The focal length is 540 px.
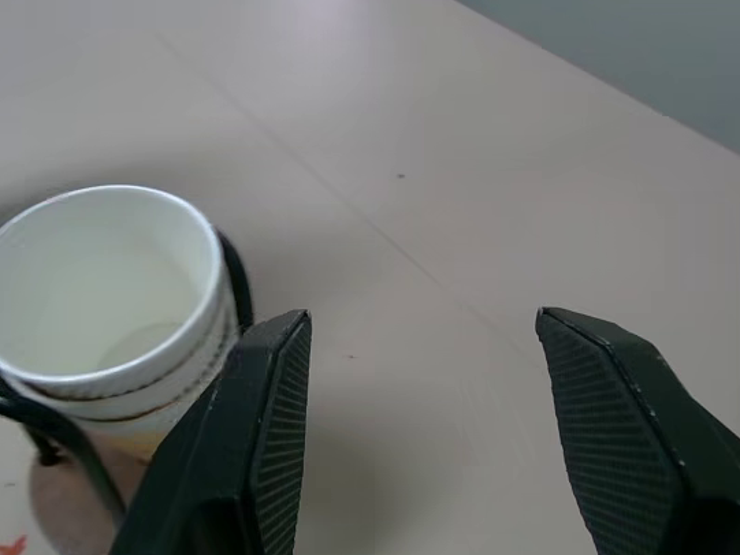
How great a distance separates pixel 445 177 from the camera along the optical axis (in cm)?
44.4

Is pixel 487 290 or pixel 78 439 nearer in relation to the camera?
pixel 78 439

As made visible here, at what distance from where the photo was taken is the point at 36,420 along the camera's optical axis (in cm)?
15.7

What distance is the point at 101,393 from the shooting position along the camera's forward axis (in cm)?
15.3

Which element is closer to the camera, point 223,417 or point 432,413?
point 223,417

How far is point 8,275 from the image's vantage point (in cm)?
17.3

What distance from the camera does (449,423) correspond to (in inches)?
11.34

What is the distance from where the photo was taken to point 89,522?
0.753 ft

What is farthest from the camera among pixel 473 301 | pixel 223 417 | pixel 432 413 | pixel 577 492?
pixel 473 301

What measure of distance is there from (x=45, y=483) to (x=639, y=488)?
257 millimetres

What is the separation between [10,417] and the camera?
15.4cm

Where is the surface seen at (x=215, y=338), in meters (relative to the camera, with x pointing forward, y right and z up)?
(0.174, -0.050, -0.020)

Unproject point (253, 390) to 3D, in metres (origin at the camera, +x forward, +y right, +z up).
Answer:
(0.070, -0.015, -0.015)

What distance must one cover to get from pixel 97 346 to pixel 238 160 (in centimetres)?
23.9

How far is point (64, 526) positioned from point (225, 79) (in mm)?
401

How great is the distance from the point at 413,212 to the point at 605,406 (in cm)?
33.8

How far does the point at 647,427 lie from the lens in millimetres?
65

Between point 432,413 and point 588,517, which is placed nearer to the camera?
point 588,517

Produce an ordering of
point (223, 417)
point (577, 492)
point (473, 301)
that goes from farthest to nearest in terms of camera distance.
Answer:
point (473, 301), point (577, 492), point (223, 417)

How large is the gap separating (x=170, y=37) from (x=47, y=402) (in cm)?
49.2

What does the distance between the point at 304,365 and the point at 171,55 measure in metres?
0.523

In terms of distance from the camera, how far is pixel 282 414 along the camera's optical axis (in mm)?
72

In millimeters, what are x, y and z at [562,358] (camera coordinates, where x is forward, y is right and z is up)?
(91, 33, -14)
